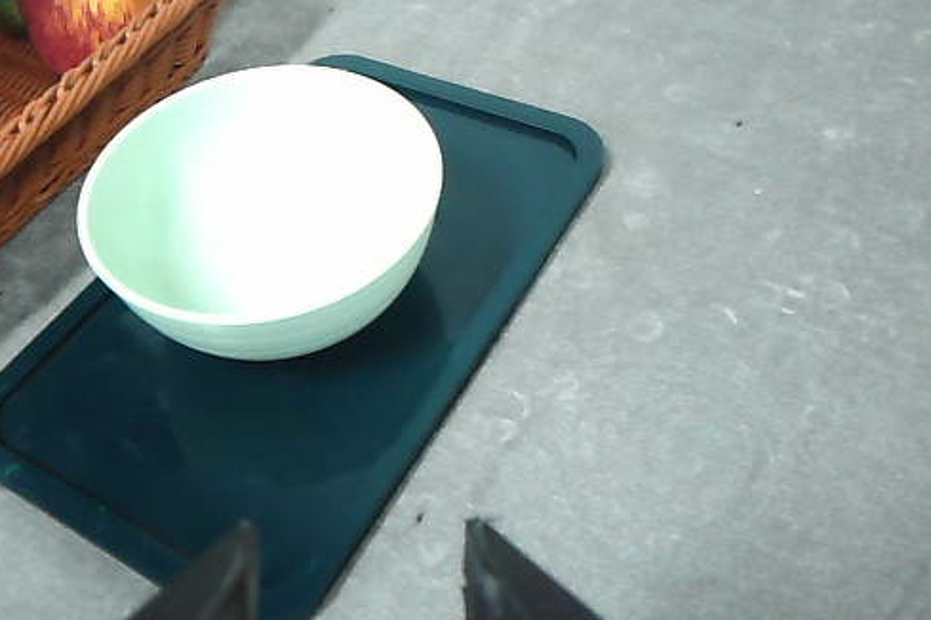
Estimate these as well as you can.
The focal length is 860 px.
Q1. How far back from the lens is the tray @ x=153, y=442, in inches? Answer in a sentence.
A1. The estimated depth of the tray @ x=153, y=442 from the camera is 12.7 inches.

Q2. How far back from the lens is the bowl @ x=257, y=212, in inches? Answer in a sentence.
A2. The estimated depth of the bowl @ x=257, y=212 from the camera is 14.5 inches.

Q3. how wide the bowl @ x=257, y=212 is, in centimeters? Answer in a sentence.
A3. The bowl @ x=257, y=212 is roughly 12.9 centimeters across.

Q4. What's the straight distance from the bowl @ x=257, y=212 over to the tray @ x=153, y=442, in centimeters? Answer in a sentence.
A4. A straight line from the bowl @ x=257, y=212 to the tray @ x=153, y=442 would be 11.0 centimeters long.

